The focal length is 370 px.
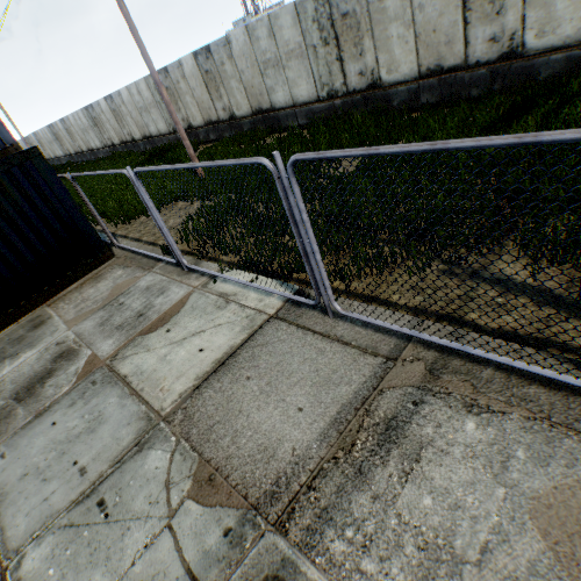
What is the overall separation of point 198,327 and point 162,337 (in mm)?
641

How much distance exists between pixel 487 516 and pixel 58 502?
13.7ft

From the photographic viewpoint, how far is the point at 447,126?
8.79 metres

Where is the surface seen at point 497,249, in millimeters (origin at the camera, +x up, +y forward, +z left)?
(557, 5280, -2799)

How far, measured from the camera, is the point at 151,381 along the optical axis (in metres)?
5.02

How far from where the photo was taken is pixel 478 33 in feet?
30.6

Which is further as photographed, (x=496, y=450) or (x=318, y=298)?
(x=318, y=298)

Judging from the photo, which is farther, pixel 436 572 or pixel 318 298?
pixel 318 298

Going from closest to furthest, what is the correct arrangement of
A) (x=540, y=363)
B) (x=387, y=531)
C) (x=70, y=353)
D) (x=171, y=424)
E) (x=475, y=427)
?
1. (x=387, y=531)
2. (x=475, y=427)
3. (x=540, y=363)
4. (x=171, y=424)
5. (x=70, y=353)

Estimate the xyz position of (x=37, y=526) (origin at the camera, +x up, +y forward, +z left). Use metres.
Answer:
(-2.49, 3.70, 2.67)

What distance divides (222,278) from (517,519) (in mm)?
5289

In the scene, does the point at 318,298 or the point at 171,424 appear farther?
the point at 318,298

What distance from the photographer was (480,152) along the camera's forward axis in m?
6.93

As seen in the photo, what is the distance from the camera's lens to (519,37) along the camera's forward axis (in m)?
8.92

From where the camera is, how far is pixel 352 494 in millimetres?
3076

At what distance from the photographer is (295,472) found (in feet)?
11.0

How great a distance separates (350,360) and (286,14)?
1244 cm

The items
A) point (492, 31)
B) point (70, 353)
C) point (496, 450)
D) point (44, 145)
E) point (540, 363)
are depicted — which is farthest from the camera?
point (44, 145)

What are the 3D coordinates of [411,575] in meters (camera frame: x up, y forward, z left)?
(-1.94, 2.55, -0.81)

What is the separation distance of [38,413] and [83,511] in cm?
227

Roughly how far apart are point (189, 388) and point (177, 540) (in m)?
1.80

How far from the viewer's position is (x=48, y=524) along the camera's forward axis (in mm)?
3685

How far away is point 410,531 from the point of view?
9.03ft
